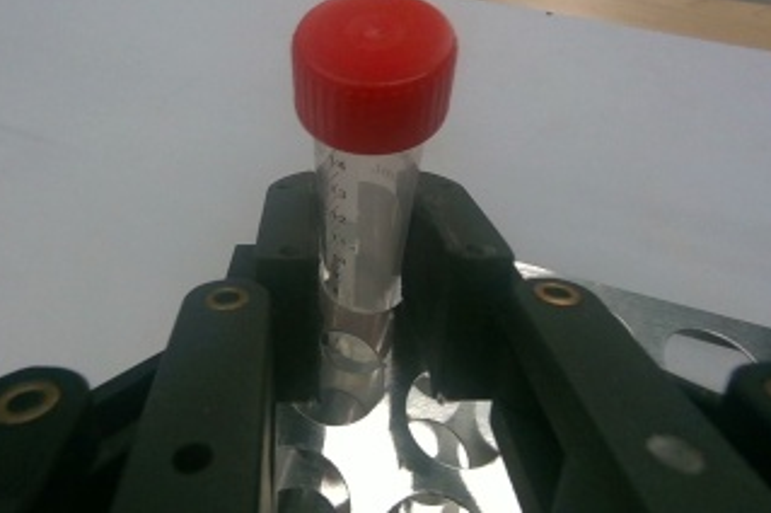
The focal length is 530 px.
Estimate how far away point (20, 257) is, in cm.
20.3
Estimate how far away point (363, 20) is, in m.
0.061
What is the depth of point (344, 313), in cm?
9.9
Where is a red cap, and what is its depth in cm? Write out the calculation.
Location: (370, 39)
Endpoints: (293, 72), (453, 72)
Size in pixels = 453 - 293 = 160 px
Real size ≈ 1.8 cm
Distance from the camera = focal length · real size / size in pixels = 530 · 1.8 / 160 = 6.0 cm
